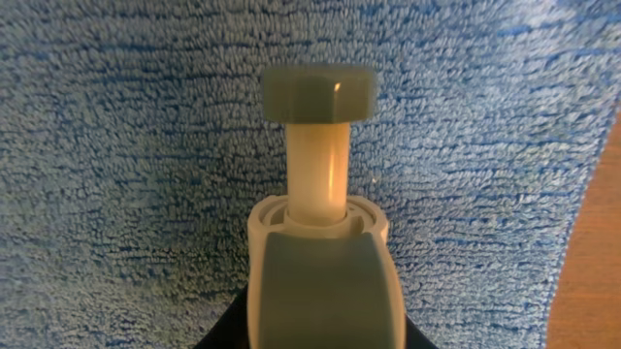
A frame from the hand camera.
How much should the claw move across and up or down to aim at the pipette?
a. right 0 centimetres / up 4 centimetres b. right 0 centimetres / down 4 centimetres
a
The pipette is how far from the camera?
a. 37 centimetres b. 22 centimetres c. 7 centimetres d. 12 centimetres
c
